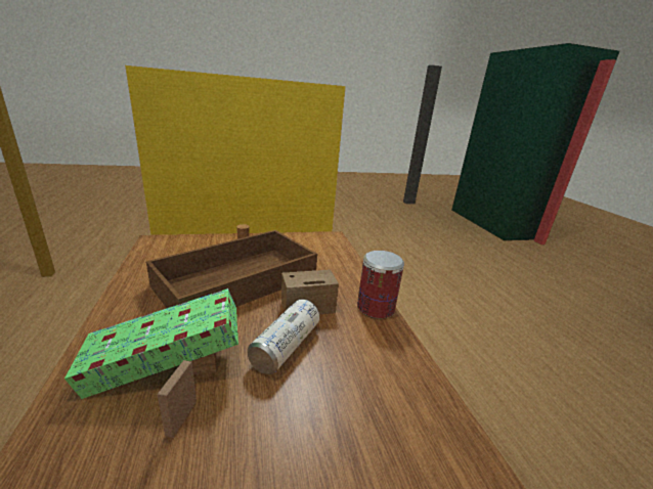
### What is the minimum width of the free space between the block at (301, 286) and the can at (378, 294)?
1.8 in.

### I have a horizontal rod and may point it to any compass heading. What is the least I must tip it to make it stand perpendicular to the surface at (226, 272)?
90°.

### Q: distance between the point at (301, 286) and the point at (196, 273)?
10.3 in.

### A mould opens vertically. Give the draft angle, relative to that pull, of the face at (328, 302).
0°.

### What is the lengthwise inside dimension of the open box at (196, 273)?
11.2 in.

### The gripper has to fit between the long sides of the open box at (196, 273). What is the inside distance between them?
5.7 in.

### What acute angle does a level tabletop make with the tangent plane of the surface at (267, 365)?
90°.

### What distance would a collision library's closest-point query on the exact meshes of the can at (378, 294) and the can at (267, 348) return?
3.8 in.

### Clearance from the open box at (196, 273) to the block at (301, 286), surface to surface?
1.3 in.

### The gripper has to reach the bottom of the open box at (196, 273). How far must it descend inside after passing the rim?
2.0 in.

